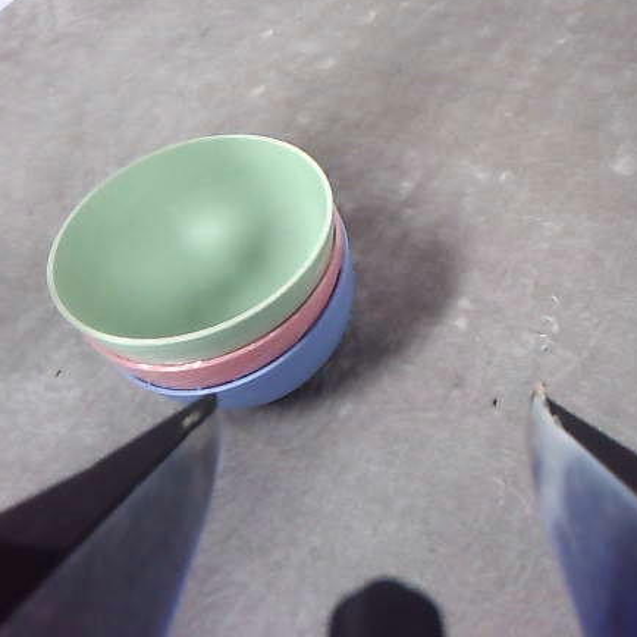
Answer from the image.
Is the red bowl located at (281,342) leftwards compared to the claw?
Yes

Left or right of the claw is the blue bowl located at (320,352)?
Hmm, left.

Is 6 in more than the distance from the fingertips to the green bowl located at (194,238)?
No

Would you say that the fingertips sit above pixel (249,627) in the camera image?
Yes.

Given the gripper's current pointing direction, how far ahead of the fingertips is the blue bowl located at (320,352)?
About 21.1 cm along the axis.

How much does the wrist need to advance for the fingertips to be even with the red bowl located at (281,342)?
18.2 cm along the approach axis.

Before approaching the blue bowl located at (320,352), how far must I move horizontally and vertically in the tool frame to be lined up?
Aligning the claw with the blue bowl located at (320,352) in the end effector's frame takes 3.0 cm left and 9.6 cm down.

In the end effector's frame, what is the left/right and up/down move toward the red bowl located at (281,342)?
The sideways and vertical offset from the gripper's axis to the red bowl located at (281,342) is 4.7 cm left and 7.5 cm down.

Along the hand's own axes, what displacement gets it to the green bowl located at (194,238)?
It's 11.7 cm left, 5.6 cm down and 29.6 cm forward in the gripper's frame.

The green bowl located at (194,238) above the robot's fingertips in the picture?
Yes.

